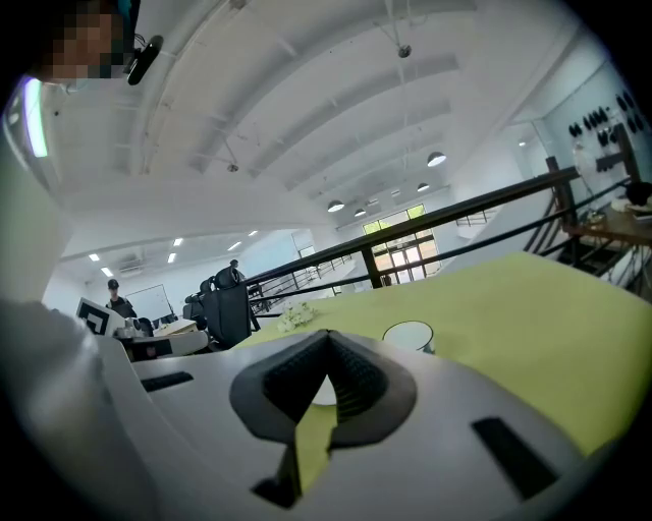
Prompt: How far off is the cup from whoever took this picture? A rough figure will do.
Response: The camera is 0.2 metres from the cup.

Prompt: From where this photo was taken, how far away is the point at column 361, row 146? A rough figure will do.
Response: About 3.6 metres.

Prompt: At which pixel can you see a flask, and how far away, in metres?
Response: I can't tell, because I don't see any flask.

